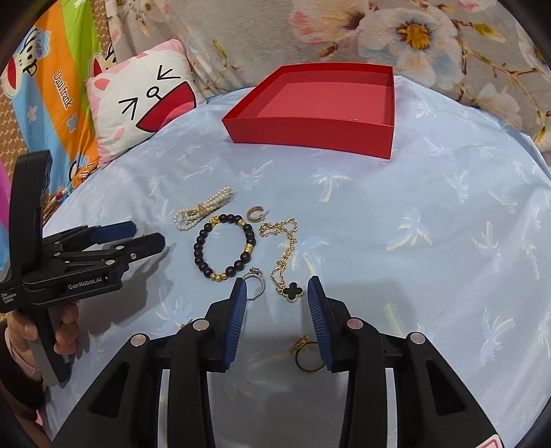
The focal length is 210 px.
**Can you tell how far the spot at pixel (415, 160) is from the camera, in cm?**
Somewhere near 21.1cm.

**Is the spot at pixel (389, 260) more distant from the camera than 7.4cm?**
Yes

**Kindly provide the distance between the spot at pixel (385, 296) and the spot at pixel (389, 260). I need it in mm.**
approx 30mm

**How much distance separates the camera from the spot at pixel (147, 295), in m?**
Estimated at 0.159m.

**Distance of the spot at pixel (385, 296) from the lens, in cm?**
Estimated at 12.5cm.

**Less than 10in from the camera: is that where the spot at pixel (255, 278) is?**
Yes

